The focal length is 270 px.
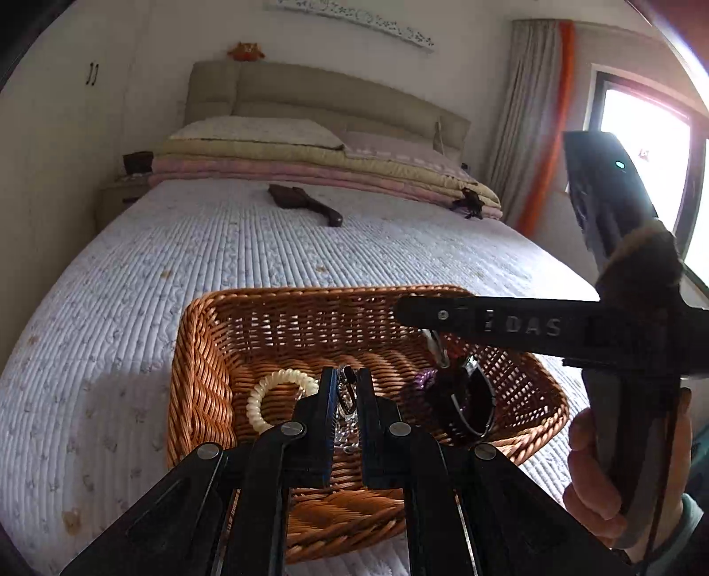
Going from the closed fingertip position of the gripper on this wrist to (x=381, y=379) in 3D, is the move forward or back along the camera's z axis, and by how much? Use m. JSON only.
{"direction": "forward", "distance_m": 0.095}

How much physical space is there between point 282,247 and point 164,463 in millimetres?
366

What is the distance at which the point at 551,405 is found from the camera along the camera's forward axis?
17.6 centimetres

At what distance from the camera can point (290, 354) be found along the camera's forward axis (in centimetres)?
23.2

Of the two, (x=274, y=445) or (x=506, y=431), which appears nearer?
(x=274, y=445)

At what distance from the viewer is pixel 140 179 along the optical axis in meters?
1.045

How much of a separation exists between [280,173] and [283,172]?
1.3cm

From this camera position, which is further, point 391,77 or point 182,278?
point 391,77

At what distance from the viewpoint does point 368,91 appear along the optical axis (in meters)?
1.286

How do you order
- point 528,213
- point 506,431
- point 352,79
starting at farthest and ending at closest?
point 528,213
point 352,79
point 506,431

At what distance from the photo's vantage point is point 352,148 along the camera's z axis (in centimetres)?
100.4

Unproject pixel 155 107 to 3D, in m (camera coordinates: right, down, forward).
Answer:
(-1.161, -1.181, 1.004)

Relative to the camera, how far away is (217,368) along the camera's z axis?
18.7 cm

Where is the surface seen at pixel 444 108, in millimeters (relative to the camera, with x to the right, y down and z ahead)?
(716, -1448, 1567)

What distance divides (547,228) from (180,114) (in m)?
2.565

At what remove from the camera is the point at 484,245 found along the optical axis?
78.4cm

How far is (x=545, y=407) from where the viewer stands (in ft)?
0.593

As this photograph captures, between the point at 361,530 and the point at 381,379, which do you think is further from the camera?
the point at 381,379

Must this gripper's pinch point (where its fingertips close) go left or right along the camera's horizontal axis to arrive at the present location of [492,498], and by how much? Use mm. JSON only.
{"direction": "right", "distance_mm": 35}

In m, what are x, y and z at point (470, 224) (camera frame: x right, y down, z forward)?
(0.512, -0.331, 1.036)

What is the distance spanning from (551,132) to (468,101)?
69.3 cm

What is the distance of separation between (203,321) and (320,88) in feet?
5.254

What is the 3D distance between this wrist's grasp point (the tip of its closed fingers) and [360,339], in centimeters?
12.5

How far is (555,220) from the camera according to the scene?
1.489 metres

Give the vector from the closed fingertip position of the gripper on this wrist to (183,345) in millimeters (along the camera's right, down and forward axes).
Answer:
(-103, -8, 18)

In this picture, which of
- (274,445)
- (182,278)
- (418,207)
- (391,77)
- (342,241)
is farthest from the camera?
(391,77)

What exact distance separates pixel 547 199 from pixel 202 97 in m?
2.327
